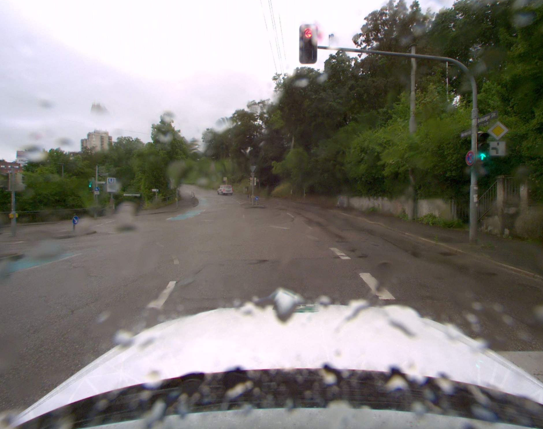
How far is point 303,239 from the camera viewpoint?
9828mm

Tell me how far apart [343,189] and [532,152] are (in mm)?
22577

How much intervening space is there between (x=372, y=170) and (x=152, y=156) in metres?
26.7

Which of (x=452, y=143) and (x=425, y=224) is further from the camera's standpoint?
(x=425, y=224)

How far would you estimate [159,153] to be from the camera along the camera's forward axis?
3735cm

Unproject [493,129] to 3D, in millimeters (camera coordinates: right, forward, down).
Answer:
(6421, 7495, -2409)

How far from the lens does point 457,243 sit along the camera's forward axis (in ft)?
26.2

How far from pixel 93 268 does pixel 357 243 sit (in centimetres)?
721

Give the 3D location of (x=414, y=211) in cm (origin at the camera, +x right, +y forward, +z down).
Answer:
(772, 1460, -19)

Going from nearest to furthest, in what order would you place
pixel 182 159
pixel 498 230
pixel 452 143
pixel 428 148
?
1. pixel 498 230
2. pixel 452 143
3. pixel 428 148
4. pixel 182 159

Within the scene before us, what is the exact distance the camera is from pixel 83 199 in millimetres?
27373

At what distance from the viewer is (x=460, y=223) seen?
11.4 meters

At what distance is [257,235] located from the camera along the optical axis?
441 inches

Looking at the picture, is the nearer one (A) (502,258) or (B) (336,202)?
(A) (502,258)

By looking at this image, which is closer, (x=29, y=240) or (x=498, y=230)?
(x=498, y=230)

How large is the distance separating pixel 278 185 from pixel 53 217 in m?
31.0

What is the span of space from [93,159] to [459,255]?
298 ft

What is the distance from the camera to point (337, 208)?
25.2m

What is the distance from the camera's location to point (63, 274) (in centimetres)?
652

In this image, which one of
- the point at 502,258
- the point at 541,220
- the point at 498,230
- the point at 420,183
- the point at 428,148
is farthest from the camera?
the point at 420,183

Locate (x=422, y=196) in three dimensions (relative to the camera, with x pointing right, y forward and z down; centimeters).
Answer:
(780, 1381, -89)

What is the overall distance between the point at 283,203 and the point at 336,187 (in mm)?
9699

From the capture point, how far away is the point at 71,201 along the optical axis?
25.9 m
